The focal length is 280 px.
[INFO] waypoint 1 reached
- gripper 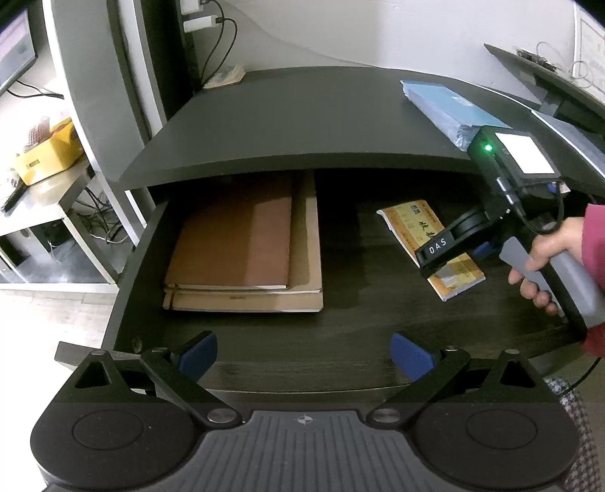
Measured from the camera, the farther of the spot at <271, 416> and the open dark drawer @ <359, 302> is the open dark drawer @ <359, 302>.
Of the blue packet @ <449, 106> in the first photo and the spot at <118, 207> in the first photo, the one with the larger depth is the spot at <118, 207> in the first photo.
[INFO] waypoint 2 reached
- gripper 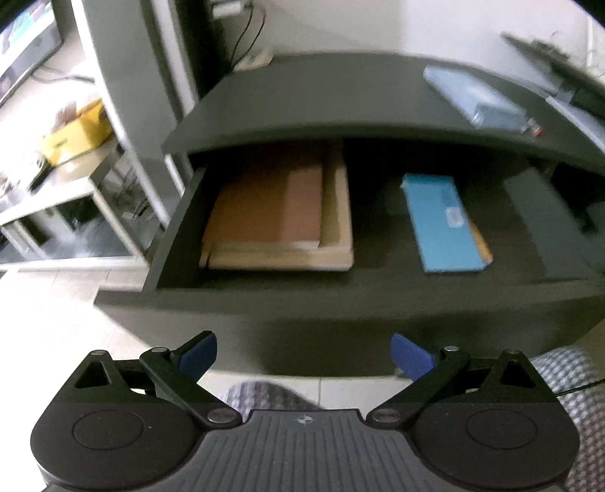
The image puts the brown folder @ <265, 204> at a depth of thirty-six centimetres.
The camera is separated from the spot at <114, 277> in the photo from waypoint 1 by seventy centimetres.
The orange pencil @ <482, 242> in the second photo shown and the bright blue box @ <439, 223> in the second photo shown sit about seven centimetres from each other.
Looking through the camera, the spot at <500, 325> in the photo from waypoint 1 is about twenty-eight centimetres away.
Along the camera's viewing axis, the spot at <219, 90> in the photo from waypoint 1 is forty-six centimetres out.
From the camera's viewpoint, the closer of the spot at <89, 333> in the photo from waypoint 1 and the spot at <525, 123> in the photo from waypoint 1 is the spot at <525, 123> in the photo from waypoint 1.
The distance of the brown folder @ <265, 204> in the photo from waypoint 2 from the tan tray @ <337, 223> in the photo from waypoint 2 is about ten centimetres.
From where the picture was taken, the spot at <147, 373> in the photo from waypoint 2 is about eight centimetres away.
